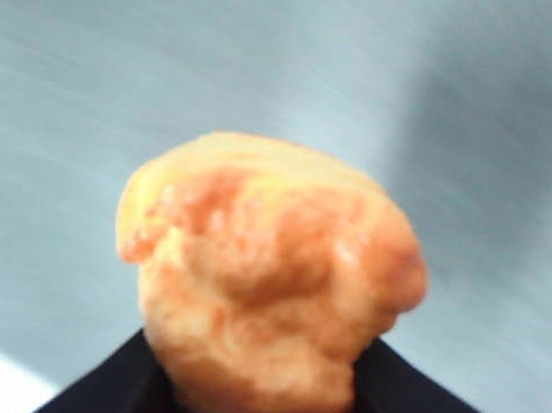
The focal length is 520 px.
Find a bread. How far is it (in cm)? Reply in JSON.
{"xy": [265, 287], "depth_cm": 7.4}
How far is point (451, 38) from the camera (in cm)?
20.4
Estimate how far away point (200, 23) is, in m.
0.23
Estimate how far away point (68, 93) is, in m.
0.26
